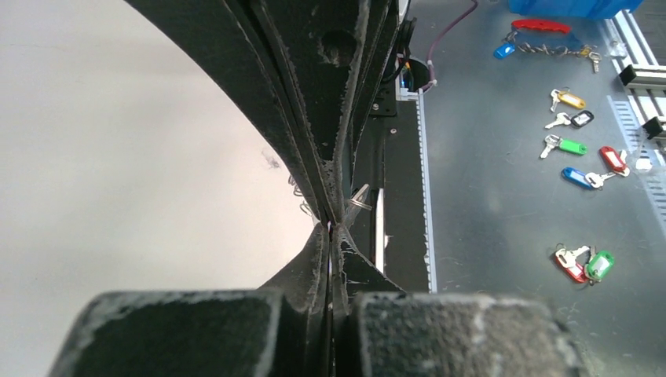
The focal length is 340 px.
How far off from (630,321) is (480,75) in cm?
43.6

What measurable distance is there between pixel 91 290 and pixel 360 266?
0.475 m

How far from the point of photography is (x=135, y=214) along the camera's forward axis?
48.0 centimetres

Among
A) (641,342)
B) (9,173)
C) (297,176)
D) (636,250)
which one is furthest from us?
(9,173)

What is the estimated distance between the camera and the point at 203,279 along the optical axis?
1.445 feet

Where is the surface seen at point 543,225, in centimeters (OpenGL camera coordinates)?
(29.8, -5.0, -48.0)

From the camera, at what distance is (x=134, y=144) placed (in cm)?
53.6

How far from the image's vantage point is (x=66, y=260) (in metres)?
0.447

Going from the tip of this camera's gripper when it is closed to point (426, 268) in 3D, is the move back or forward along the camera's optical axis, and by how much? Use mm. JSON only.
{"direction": "forward", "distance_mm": 297}

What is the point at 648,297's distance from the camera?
0.436m

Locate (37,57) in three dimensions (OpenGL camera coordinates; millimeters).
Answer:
(-549, 244, -618)

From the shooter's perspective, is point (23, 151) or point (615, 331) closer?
point (615, 331)

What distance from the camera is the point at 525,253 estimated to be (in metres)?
0.459

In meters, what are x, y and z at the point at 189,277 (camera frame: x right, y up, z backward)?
(-0.190, -0.115, -0.441)

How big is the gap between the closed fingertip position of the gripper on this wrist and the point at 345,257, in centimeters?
4.7

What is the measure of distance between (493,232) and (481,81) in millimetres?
294

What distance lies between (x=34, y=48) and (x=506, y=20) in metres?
0.926

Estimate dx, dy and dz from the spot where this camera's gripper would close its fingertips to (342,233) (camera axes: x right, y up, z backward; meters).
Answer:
(0.004, 0.001, 0.022)

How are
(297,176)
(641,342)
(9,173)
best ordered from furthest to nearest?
(9,173), (641,342), (297,176)

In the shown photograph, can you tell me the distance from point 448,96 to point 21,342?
2.283 ft

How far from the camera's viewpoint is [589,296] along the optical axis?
434mm

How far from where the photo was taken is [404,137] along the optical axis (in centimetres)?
54.6

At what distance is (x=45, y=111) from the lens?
562 millimetres

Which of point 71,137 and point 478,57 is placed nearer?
point 71,137

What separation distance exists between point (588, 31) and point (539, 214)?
459mm

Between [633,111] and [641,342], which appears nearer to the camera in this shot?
[641,342]

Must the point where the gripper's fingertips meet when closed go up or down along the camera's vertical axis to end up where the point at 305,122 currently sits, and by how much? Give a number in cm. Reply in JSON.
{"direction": "up", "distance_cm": 3.5}
